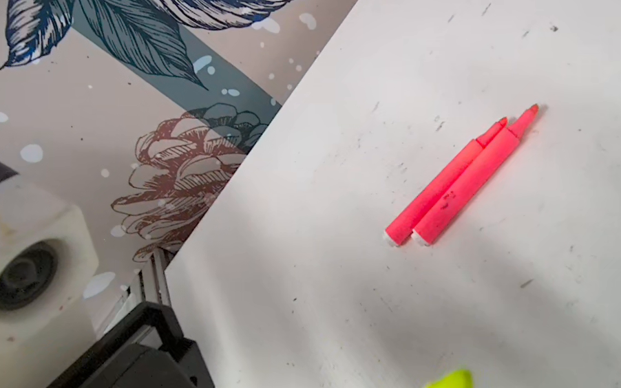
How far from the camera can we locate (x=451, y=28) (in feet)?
1.43

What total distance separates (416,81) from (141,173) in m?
0.41

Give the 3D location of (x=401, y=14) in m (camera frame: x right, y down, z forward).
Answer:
(0.104, -0.187, 0.512)

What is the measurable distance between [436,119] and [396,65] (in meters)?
0.11

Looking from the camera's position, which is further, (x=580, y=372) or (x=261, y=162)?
(x=261, y=162)

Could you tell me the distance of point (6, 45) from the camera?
0.56 m

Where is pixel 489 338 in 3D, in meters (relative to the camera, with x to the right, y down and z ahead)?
(0.109, 0.081, 0.267)

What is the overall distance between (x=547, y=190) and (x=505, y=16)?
0.18 m

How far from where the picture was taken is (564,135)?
0.29 metres

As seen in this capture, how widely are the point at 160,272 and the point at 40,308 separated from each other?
1.851 ft

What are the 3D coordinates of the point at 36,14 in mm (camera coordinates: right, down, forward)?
(-305, -190, 562)

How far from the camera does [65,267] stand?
13.1 centimetres

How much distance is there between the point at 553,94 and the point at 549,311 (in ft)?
0.48

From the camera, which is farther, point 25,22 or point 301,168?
point 25,22

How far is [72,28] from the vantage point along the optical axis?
1.900 ft

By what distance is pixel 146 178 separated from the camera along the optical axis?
676 millimetres

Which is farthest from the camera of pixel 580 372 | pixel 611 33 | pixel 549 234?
pixel 611 33

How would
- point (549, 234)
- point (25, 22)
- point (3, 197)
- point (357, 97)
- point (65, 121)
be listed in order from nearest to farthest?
point (3, 197)
point (549, 234)
point (357, 97)
point (25, 22)
point (65, 121)

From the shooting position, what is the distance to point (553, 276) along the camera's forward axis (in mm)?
255

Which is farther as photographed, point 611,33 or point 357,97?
point 357,97

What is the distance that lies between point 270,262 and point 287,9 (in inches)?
13.86

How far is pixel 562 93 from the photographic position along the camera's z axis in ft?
1.01

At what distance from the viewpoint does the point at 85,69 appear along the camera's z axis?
0.60m
